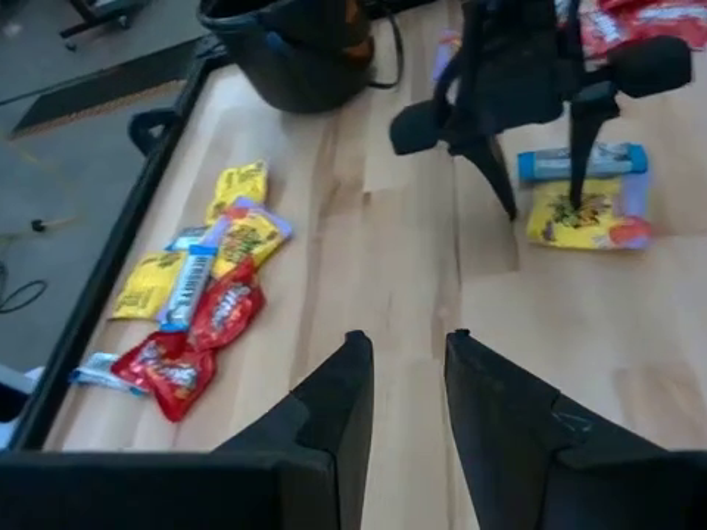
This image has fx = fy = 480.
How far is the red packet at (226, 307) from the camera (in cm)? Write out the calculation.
Real size ≈ 7.8 cm
Opposite edges: (191, 343), (257, 277)
Apparent size = √((257 - 191)² + (343 - 277)²) = 93 px
Depth = focal length · real size / apparent size = 480 · 7.8 / 93 = 40.3 cm
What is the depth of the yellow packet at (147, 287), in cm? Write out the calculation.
Real size ≈ 7.3 cm
Opposite edges: (131, 317), (167, 253)
Apparent size = √((167 - 131)² + (317 - 253)²) = 73 px
Depth = focal length · real size / apparent size = 480 · 7.3 / 73 = 48.0 cm
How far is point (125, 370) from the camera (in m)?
0.38
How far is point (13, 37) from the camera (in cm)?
439.6
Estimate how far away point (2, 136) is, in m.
3.22
